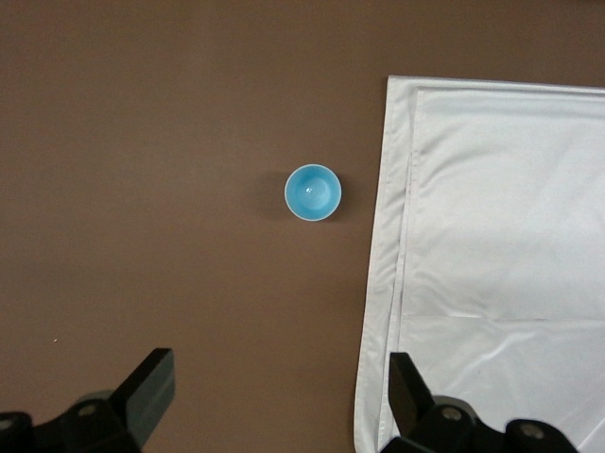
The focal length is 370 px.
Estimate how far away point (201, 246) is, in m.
0.593
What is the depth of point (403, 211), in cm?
57.3
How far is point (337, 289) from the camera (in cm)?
58.9
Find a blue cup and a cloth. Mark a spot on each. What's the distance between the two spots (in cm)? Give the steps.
Blue cup: at (314, 192), depth ≈ 57.3 cm
Cloth: at (486, 276), depth ≈ 57.6 cm
Offset in the image plane ≈ 30.2 cm
Depth offset = 57.6 - 57.3 = 0.3 cm
Distance = √(offset in the image plane² + depth offset²) = √(30.2² + 0.3²) = 30.2 cm
